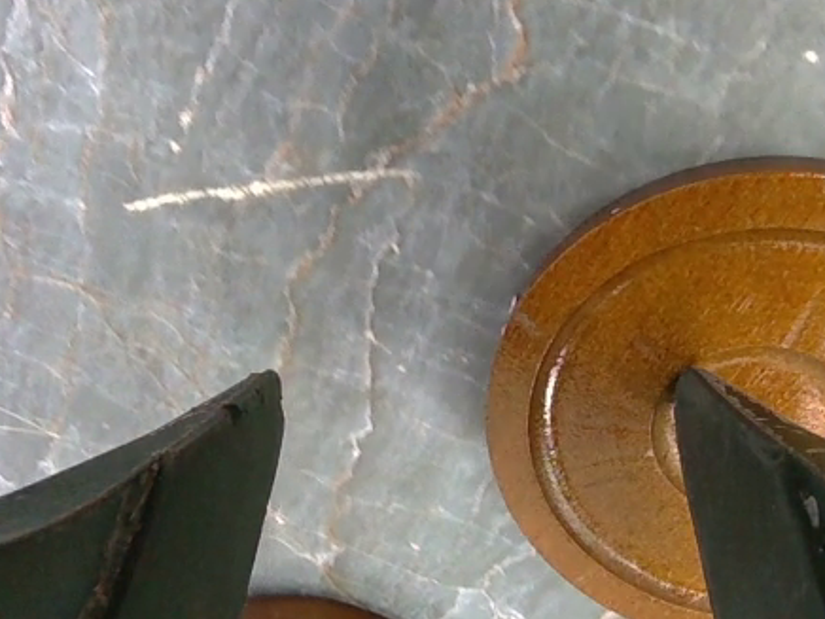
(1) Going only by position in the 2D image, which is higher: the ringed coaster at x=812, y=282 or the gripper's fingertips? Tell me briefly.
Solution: The ringed coaster at x=812, y=282 is higher in the 2D image.
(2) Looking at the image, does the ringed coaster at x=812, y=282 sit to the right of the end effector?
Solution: yep
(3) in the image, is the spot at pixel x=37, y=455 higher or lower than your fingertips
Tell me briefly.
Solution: In the image, the spot at pixel x=37, y=455 appears lower than the fingertips.
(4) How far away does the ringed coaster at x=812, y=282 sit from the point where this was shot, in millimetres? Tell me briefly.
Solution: The camera is 132 mm from the ringed coaster at x=812, y=282.
